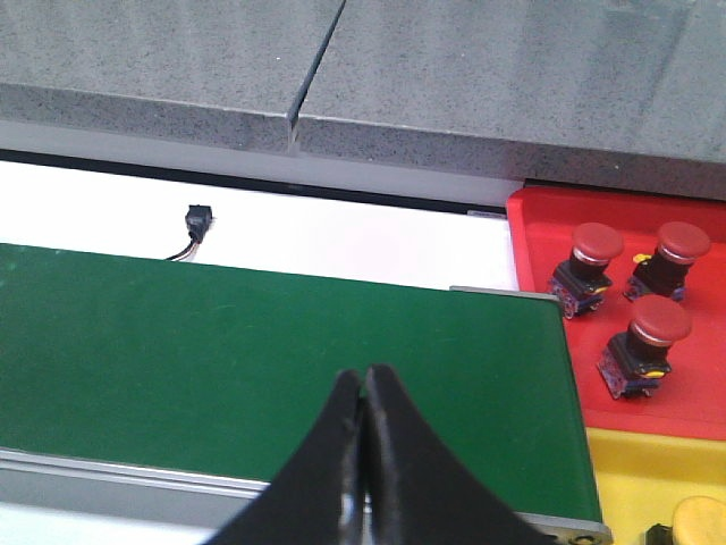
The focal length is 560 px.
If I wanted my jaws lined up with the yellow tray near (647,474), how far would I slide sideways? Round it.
Right by 18 centimetres.
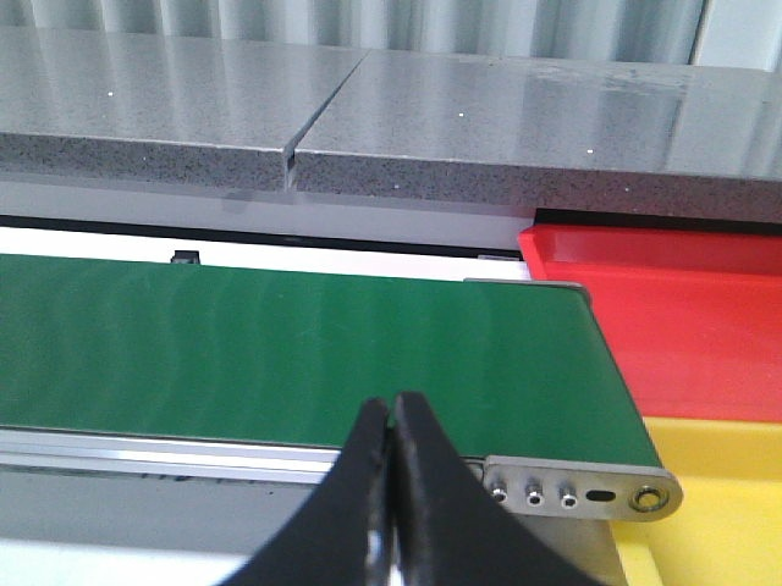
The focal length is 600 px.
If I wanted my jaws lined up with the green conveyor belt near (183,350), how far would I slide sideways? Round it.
Left by 11 centimetres.
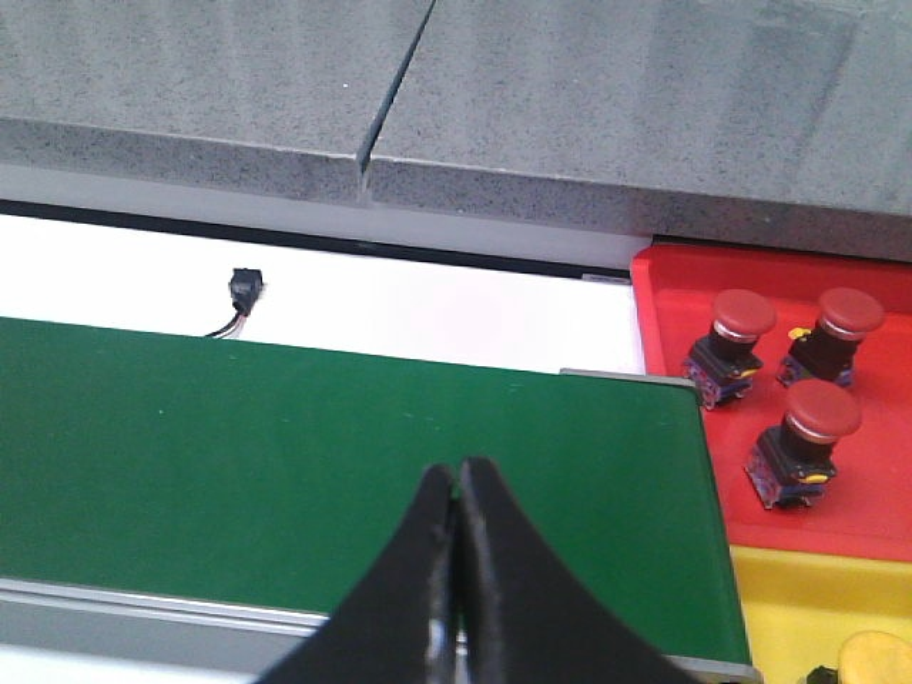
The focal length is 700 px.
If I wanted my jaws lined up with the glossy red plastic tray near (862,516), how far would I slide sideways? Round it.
Right by 23 centimetres.
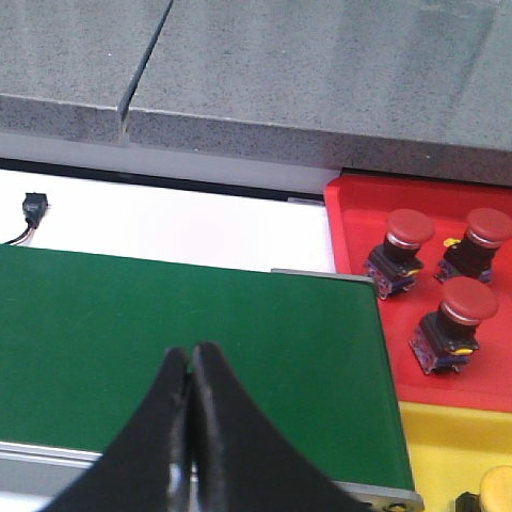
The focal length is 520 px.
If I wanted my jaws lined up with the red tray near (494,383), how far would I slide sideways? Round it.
Right by 23 centimetres.
